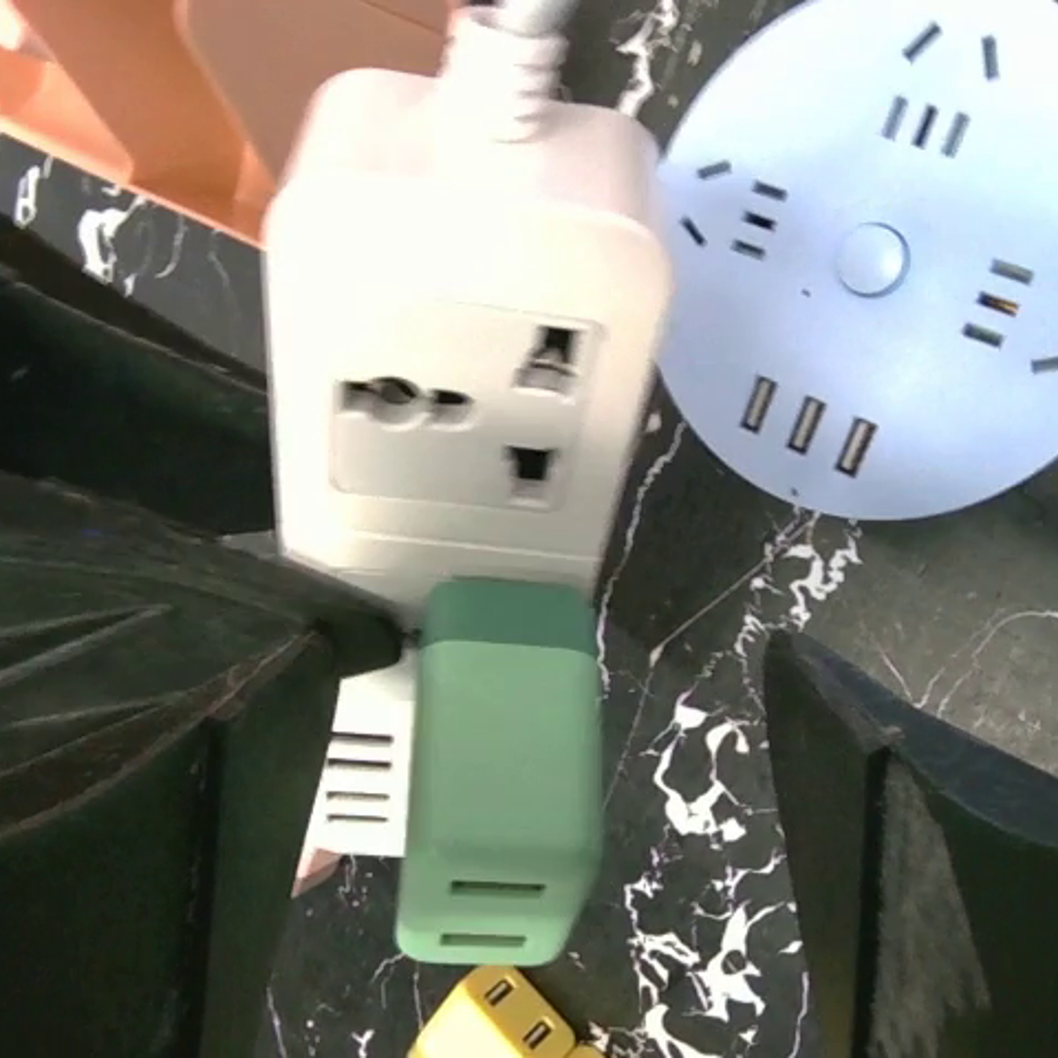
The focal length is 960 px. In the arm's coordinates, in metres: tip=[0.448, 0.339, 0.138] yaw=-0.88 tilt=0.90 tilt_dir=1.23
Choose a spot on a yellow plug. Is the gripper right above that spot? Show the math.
Yellow plug: at (486, 1015)
Spot straight below the gripper: (544, 651)
Gap right in the image: about -0.097 m
Gap up in the image: about -0.155 m
Image right, in the arm's axes = (cos(yaw), sin(yaw)) = (cos(-0.88), sin(-0.88)) = (0.637, -0.771)
Image up, in the arm's axes = (-sin(yaw), cos(yaw)) = (0.771, 0.637)
Move = gap right * image right + gap up * image up = -0.097 * (0.637, -0.771) + (-0.155) * (0.771, 0.637) = (-0.181, -0.024) m
Target = tip + move = (0.448, 0.339) + (-0.181, -0.024) = (0.267, 0.315) m
Distance to move = sqrt((-0.181)^2 + (-0.024)^2) = 0.183 m
Lined up (within 0.02 m)? 0.183 >= 0.02, so no
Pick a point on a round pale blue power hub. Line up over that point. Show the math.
Round pale blue power hub: at (920, 192)
Spot straight below the gripper: (544, 651)
Gap right in the image: about 0.034 m
Gap up in the image: about 0.079 m
Image right, in the arm's axes = (cos(yaw), sin(yaw)) = (cos(-0.88), sin(-0.88)) = (0.637, -0.771)
Image up, in the arm's axes = (-sin(yaw), cos(yaw)) = (0.771, 0.637)
Move = gap right * image right + gap up * image up = 0.034 * (0.637, -0.771) + 0.079 * (0.771, 0.637) = (0.083, 0.024) m
Target = tip + move = (0.448, 0.339) + (0.083, 0.024) = (0.531, 0.363) m
Distance to move = sqrt(0.083^2 + 0.024^2) = 0.086 m
Lined up already (within 0.02 m)? 0.086 >= 0.02, so no
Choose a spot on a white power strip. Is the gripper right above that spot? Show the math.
White power strip: at (466, 281)
Spot straight below the gripper: (544, 651)
Gap right in the image: about 0.011 m, after correcting for the viewing angle (in raw pixels, the point is left of the landing spot)
Gap up in the image: about 0.052 m
Image right, in the arm's axes = (cos(yaw), sin(yaw)) = (cos(-0.88), sin(-0.88)) = (0.637, -0.771)
Image up, in the arm's axes = (-sin(yaw), cos(yaw)) = (0.771, 0.637)
Move = gap right * image right + gap up * image up = 0.011 * (0.637, -0.771) + 0.052 * (0.771, 0.637) = (0.047, 0.025) m
Target = tip + move = (0.448, 0.339) + (0.047, 0.025) = (0.495, 0.364) m
Distance to move = sqrt(0.047^2 + 0.025^2) = 0.053 m
Lined up (within 0.02 m)? 0.053 >= 0.02, so no
